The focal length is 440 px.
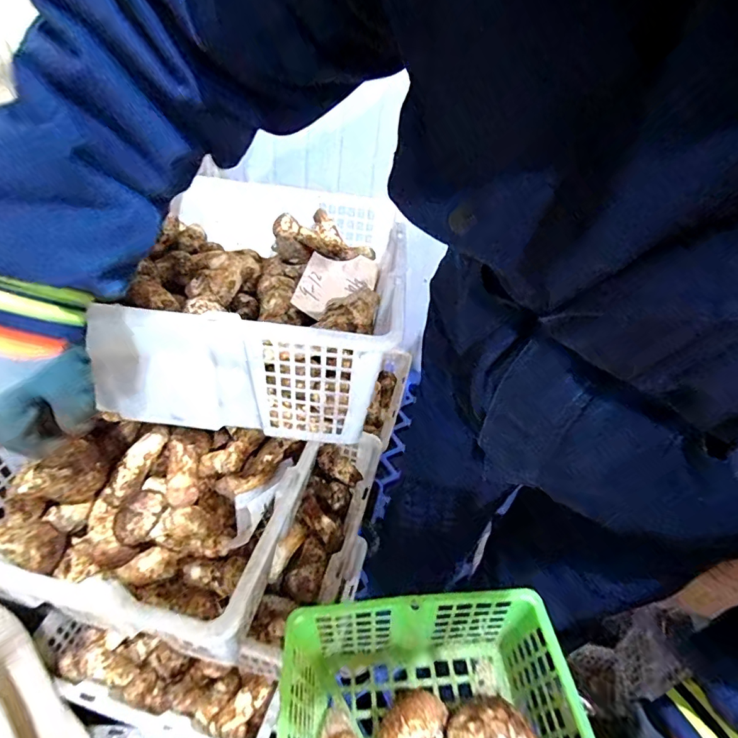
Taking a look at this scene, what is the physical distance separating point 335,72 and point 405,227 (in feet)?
0.99

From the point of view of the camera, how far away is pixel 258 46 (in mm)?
246

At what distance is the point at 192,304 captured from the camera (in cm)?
44.3

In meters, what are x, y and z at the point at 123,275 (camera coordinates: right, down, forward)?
(-0.164, -0.062, 0.296)

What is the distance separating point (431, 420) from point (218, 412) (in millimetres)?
258

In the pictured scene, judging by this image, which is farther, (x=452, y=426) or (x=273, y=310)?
(x=452, y=426)

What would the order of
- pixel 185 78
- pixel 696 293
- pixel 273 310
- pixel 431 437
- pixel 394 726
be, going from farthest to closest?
pixel 431 437, pixel 273 310, pixel 394 726, pixel 185 78, pixel 696 293

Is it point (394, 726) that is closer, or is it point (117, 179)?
point (117, 179)

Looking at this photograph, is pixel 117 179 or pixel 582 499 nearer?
pixel 117 179

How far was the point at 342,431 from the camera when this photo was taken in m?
0.48

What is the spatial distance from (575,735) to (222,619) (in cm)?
27.8

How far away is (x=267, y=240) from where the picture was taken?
69.1 cm

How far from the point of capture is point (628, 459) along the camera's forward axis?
0.32 meters

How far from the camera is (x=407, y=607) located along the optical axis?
36.7 cm

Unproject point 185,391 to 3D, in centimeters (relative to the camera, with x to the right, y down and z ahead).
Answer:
(-18.7, 2.3, 45.3)

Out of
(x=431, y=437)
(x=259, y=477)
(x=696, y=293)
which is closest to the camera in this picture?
(x=696, y=293)

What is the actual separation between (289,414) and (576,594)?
1.255 ft

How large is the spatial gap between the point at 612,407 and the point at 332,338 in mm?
220

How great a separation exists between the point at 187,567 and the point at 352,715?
9.44 inches

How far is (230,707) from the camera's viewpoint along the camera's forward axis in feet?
1.94

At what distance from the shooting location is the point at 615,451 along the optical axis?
1.045ft

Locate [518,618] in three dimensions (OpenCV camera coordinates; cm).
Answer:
(13.1, 21.8, 39.0)

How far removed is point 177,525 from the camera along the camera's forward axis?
447mm
